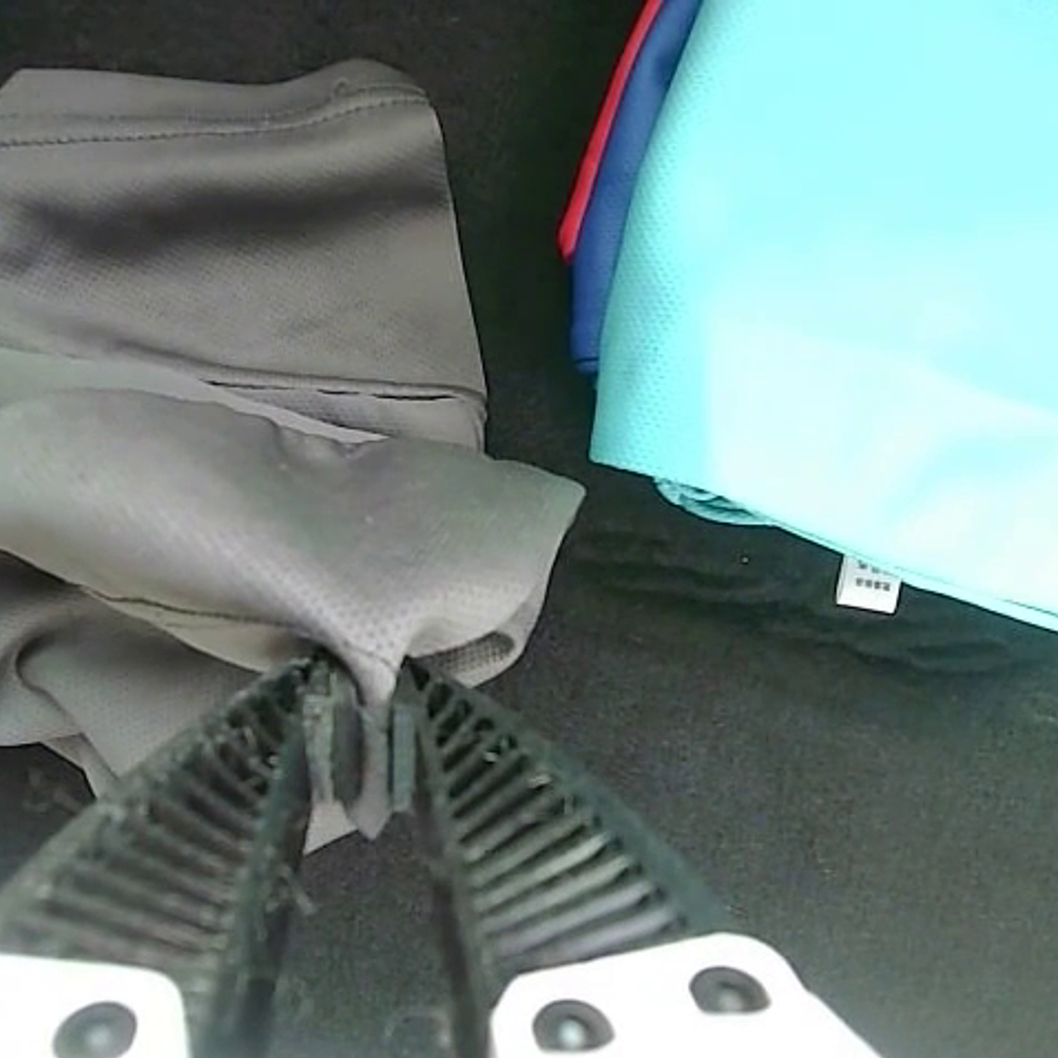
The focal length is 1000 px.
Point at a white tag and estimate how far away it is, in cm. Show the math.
Location: (866, 587)
Opposite edges: (840, 580), (899, 591)
Size in the image = √((899 - 840)² + (591 - 580)²) = 60 px
True size ≈ 1.3 cm
Distance = focal length · true size / size in the image = 1000 · 1.3 / 60 = 21.7 cm
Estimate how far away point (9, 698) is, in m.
0.203
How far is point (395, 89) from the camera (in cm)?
22.3
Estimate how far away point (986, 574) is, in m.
0.199
